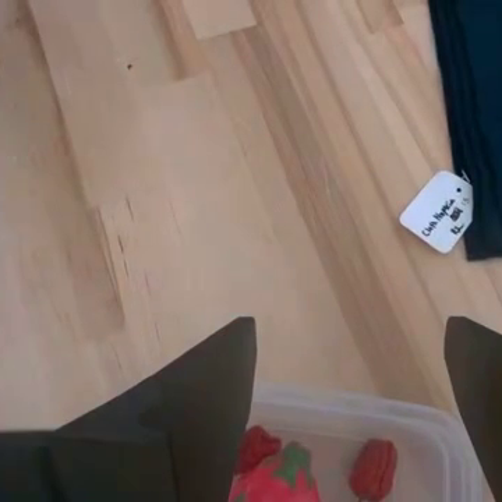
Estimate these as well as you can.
Along the viewing direction, how far away is the white tag (centimetres)? Estimated at 26.8 centimetres.
how much left or right till im lined up with the white tag
[centimetres] Roughly 6.2 centimetres to the right for the white tag.
